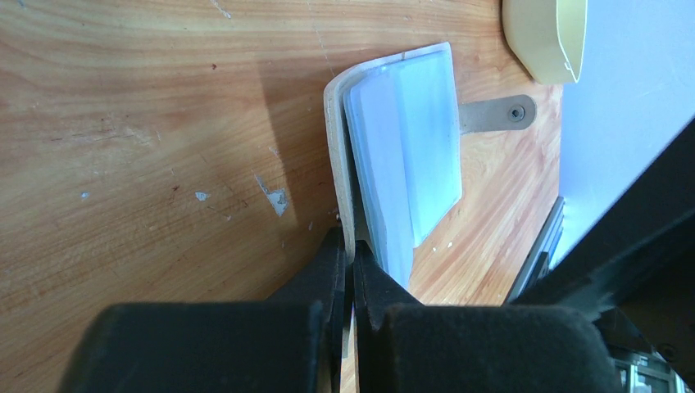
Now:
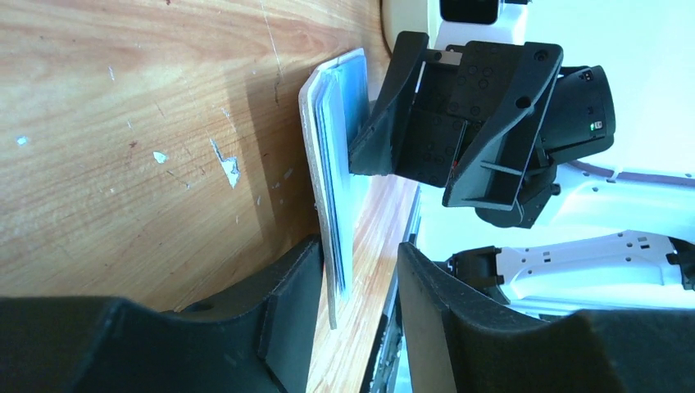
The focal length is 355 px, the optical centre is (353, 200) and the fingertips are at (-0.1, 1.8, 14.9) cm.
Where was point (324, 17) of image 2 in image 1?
[407, 37]
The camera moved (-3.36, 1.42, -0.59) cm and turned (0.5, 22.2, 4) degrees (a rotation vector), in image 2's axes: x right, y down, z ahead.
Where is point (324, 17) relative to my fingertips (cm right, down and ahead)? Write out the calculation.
Match in image 1: (407, 37)
Lens distortion: small
With the camera's turn undone = (407, 37) rotated by (-0.5, -22.2, -4) degrees = (256, 39)
Parallax in x = 256 − 324 = -68 px
Pixels from centre = 256 − 353 = -97 px
Depth = (focal length × move right − pixels from centre × move ahead) / parallax = (355 × (-3.36) − (-97) × (-0.59)) / (-68) = (-1192.8 − 57.23) / (-68) = -1250.03 / (-68) = 18.4 cm
Right of the camera ≈ -1.6 cm
Down from the camera ≈ -9.6 cm
From the fingertips = (right, down, depth) − fingertips = (-1.6, -9.6, 18.4) − (-0.1, 1.8, 14.9) = (-1.5, -11.4, 3.5) cm
If I closed now, would that point be between the fingertips? no
